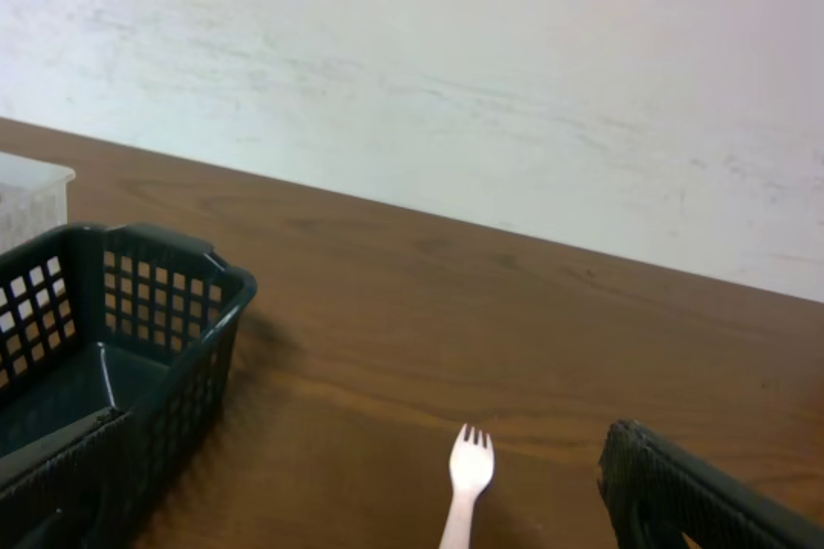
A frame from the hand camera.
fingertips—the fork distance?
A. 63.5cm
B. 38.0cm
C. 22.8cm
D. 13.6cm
C
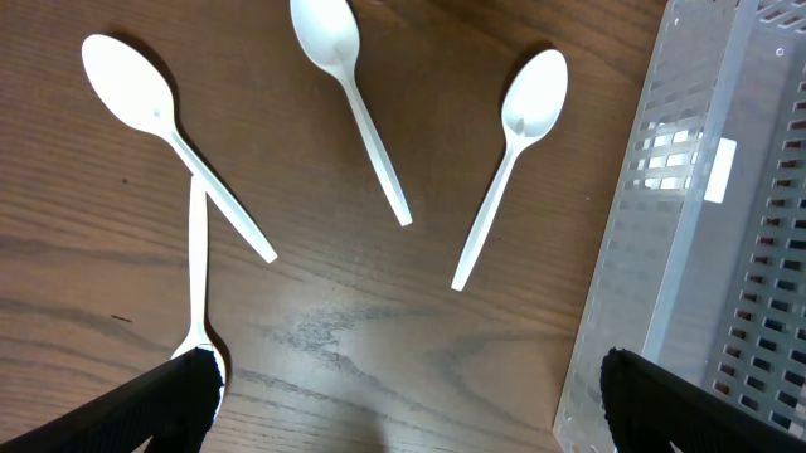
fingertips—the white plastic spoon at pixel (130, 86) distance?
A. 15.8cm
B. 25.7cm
B
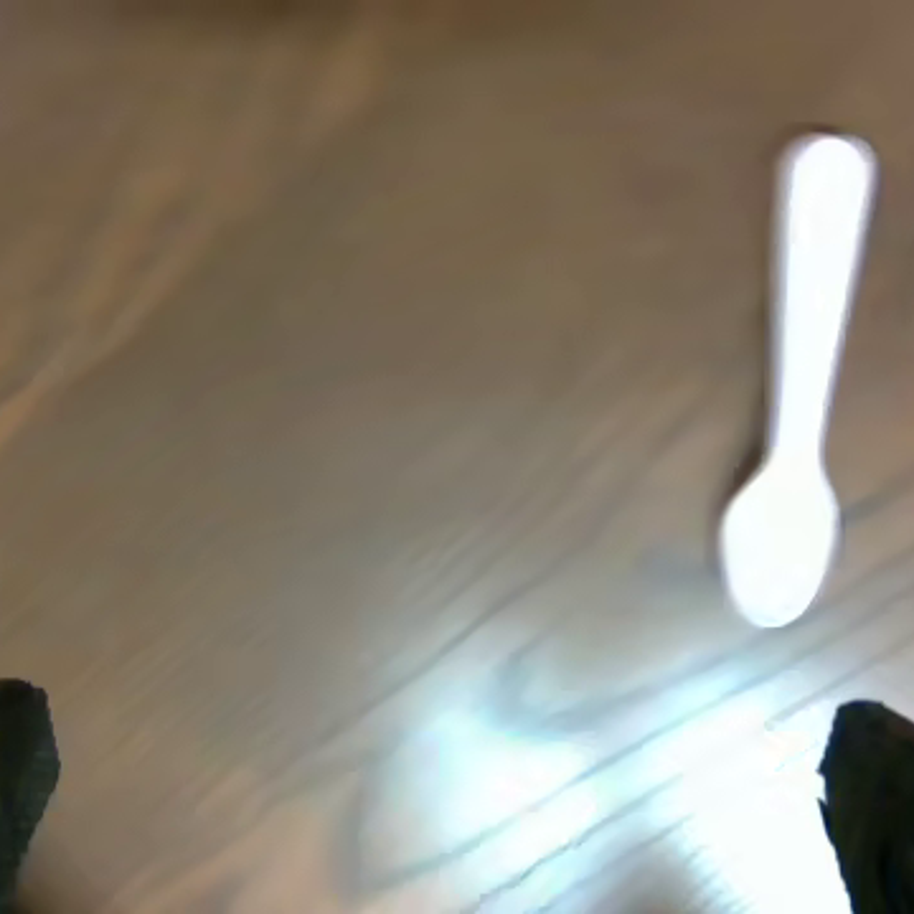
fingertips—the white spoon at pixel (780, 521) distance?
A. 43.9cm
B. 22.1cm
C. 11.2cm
B
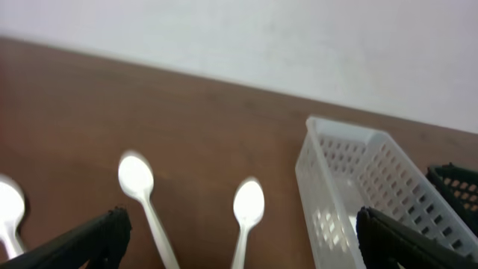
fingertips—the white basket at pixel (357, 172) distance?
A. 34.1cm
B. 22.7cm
A
